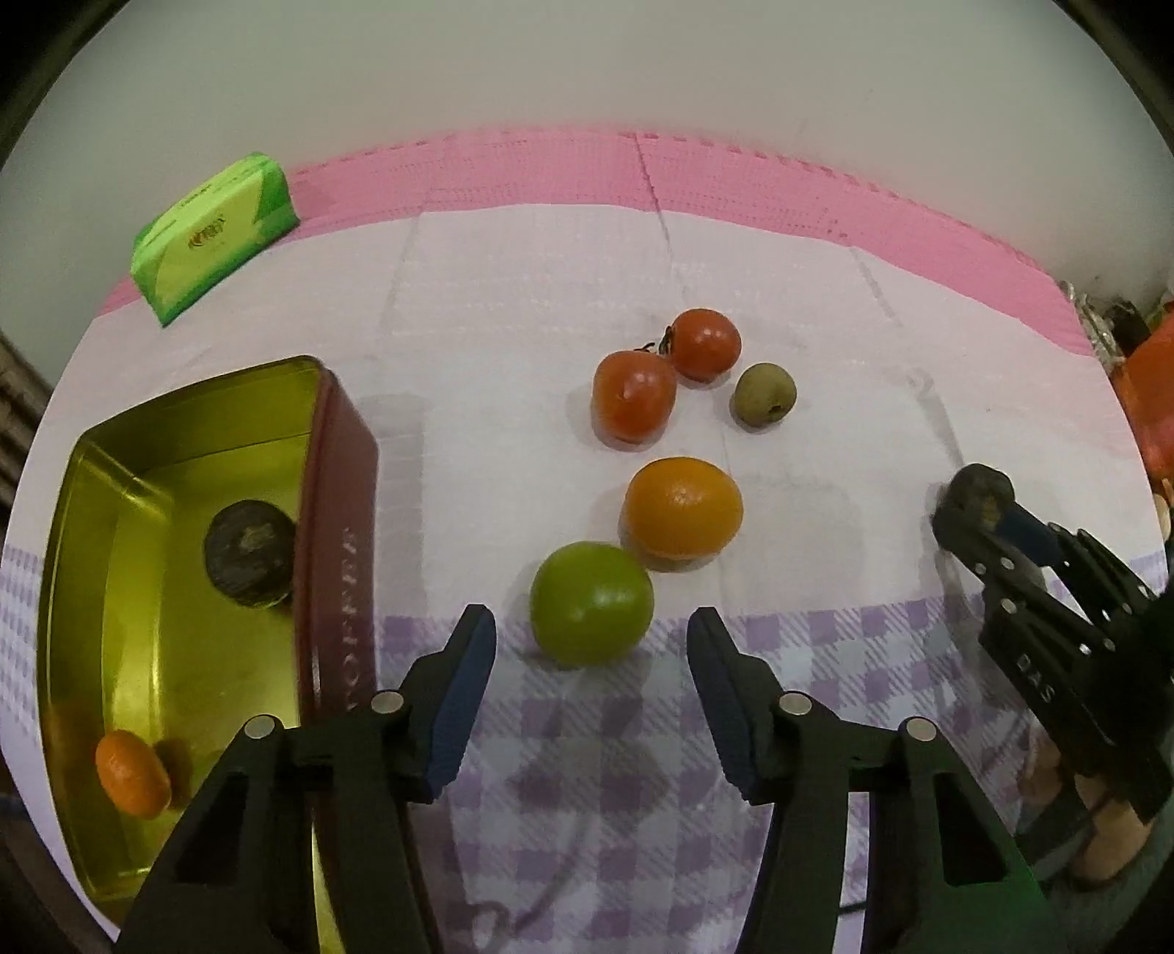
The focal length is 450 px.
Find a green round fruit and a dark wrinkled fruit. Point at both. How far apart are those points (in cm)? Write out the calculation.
Green round fruit: pixel (588, 594), depth ≈ 11.8 cm
Dark wrinkled fruit: pixel (250, 534), depth ≈ 12.4 cm
Gap across the image ≈ 11.8 cm
Depth gap = 12.4 − 11.8 = 0.6 cm
Distance = √(gap across the image² + depth gap²) = √(11.8² + 0.6²) = 11.8 cm
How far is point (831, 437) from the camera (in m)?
0.181
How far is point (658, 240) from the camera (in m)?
0.231
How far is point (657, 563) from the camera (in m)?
0.154
